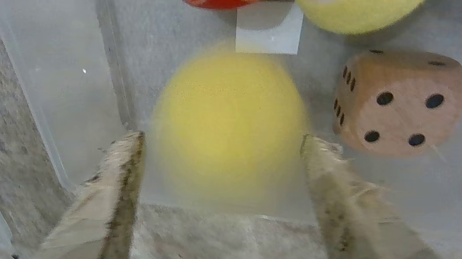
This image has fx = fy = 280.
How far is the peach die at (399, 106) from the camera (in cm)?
15.4
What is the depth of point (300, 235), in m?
0.275
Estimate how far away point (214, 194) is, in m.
0.273
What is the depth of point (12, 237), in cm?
40.6
